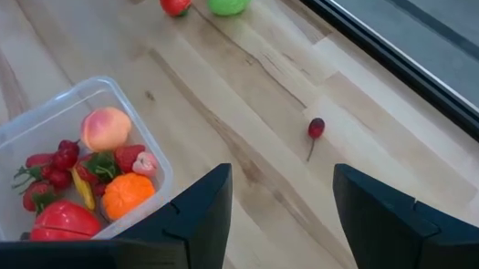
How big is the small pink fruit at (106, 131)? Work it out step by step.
Physical size ≈ 4.8 cm
Opposite edges: (106, 108), (106, 150)
Apparent size = 150 - 108 = 42 px
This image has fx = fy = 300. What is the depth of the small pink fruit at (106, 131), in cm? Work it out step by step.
Depth = focal length × physical size / apparent size = 300 × 4.8 / 42 = 34.3 cm
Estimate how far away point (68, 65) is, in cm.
42.3
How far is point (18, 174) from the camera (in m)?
0.329
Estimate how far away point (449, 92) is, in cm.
37.9
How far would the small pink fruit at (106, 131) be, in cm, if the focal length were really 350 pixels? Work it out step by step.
Depth = focal length × physical size / apparent size = 350 × 4.8 / 42 = 40.0 cm
